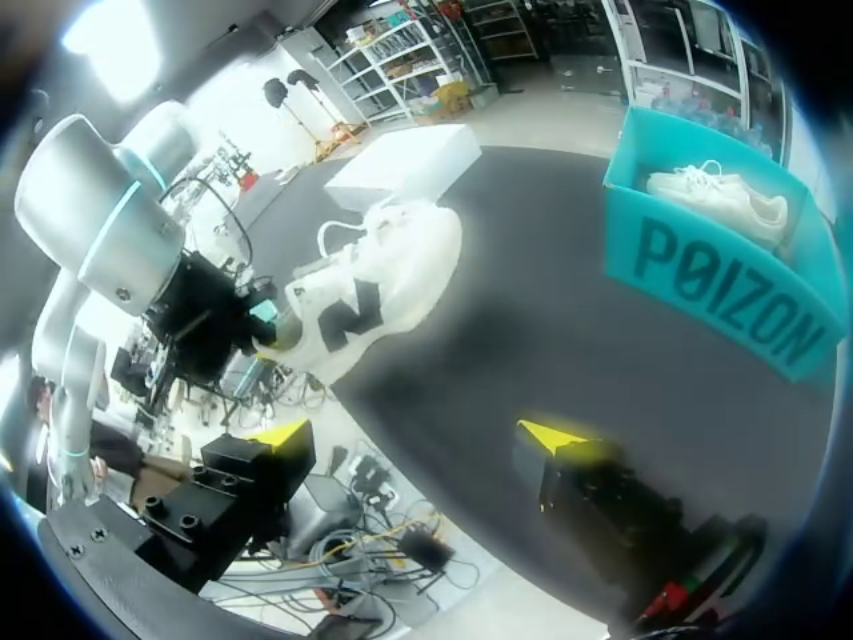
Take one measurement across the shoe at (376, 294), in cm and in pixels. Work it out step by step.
Real span ≈ 13.1 cm
Opposite edges: (320, 261), (420, 321)
Span in pixels = sqrt((420 - 320)^2 + (321 - 261)^2) = 117 px
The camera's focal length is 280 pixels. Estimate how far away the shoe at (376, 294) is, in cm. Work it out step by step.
Depth = focal length * real span / span in pixels = 280 * 13.1 / 117 = 31.4 cm
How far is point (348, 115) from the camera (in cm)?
387.2
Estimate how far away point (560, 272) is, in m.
0.378
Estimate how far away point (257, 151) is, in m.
3.252
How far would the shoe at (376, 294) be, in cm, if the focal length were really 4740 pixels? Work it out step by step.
Depth = focal length * real span / span in pixels = 4740 * 13.1 / 117 = 530.7 cm
